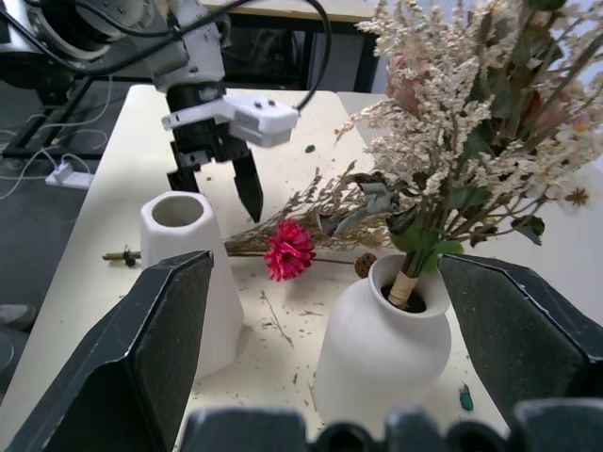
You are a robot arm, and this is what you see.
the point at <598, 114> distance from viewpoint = 5.9 inches
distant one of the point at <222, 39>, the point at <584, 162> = the point at <222, 39>
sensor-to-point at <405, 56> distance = 6.1 inches
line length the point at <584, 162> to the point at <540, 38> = 2.3 inches
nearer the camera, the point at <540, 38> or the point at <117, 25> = the point at <540, 38>
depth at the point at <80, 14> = 11.2 inches
